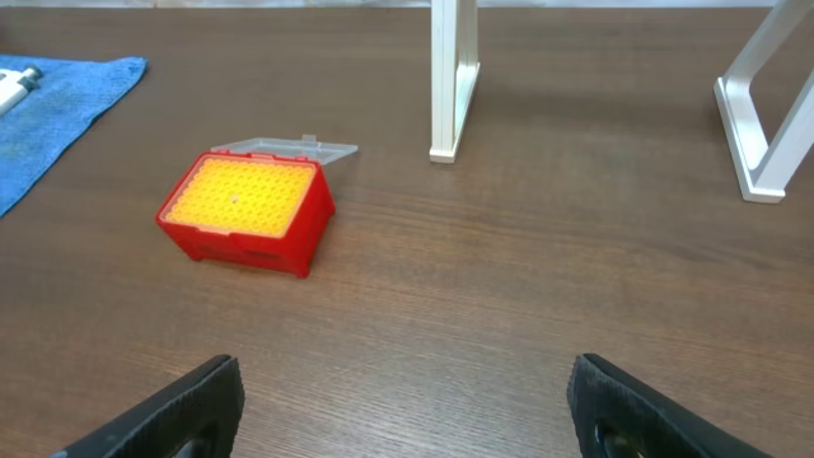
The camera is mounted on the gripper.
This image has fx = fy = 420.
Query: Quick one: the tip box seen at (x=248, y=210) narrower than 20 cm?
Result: yes
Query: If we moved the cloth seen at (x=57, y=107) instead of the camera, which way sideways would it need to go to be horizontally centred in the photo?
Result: right
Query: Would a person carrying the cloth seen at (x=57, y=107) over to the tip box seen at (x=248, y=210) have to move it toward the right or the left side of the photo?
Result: right
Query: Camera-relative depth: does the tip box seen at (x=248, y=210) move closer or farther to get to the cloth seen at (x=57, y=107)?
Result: farther
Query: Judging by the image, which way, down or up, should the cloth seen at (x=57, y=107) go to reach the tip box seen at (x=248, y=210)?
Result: down
